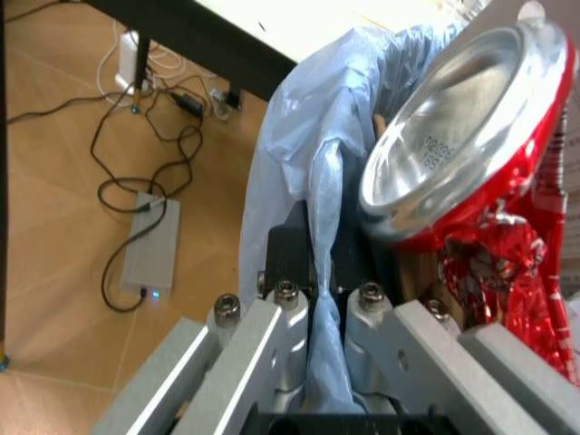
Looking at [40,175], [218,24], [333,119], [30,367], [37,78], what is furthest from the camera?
[37,78]

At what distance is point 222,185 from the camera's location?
118.9 cm

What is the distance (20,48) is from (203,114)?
662 mm

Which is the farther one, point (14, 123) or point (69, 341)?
point (14, 123)

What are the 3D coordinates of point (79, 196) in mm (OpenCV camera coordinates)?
(-653, -56, 908)

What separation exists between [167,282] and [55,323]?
10.70 inches

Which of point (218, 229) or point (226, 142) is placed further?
point (226, 142)

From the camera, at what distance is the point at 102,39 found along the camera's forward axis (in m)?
1.268

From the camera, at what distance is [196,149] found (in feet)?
3.992

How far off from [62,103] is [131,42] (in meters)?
0.296

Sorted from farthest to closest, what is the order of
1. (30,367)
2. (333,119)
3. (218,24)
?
1. (30,367)
2. (218,24)
3. (333,119)

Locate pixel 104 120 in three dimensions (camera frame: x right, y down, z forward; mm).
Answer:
(-681, -277, 1079)

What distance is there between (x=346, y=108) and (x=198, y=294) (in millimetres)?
901

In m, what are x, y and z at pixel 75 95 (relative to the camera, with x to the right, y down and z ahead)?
(-0.788, -0.347, 1.075)

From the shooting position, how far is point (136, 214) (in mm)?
919

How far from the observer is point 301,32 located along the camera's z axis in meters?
0.257

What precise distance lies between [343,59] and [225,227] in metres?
1.012

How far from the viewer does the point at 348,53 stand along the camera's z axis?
130mm

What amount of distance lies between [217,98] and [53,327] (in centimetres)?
88.2

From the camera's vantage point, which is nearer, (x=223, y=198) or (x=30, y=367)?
(x=30, y=367)

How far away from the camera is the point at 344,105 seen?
4.58 inches

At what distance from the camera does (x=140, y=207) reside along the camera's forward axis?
3.058 ft

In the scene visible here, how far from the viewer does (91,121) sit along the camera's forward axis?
1.055m
